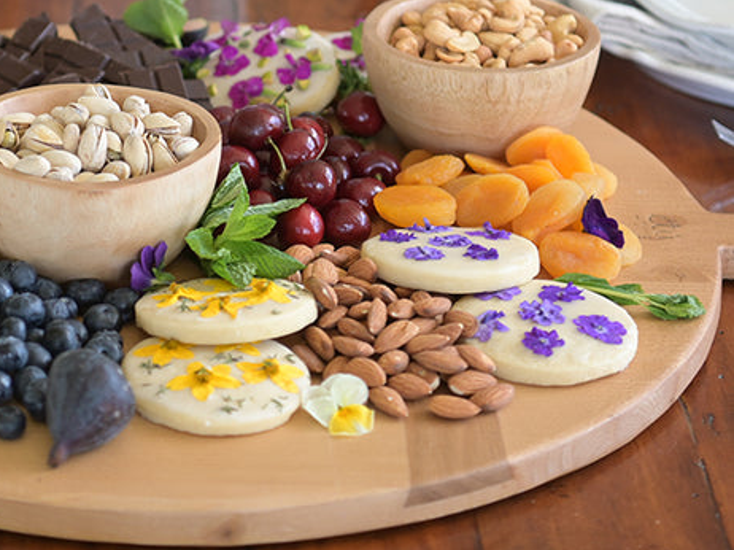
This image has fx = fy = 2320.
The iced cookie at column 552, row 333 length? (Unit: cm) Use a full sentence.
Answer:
The longest visible dimension of the iced cookie at column 552, row 333 is 8.1 centimeters.
